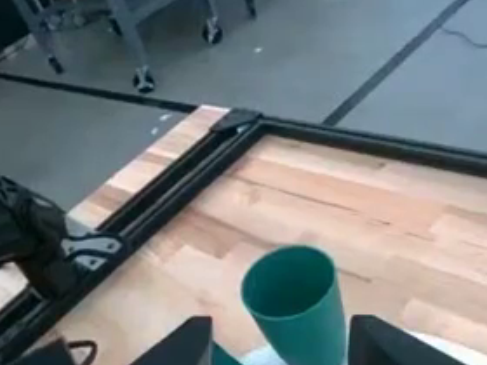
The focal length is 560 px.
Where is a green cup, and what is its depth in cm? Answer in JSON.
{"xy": [289, 282], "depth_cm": 48.2}
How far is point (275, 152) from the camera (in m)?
0.787
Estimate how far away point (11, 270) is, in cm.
77.3
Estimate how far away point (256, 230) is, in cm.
67.6
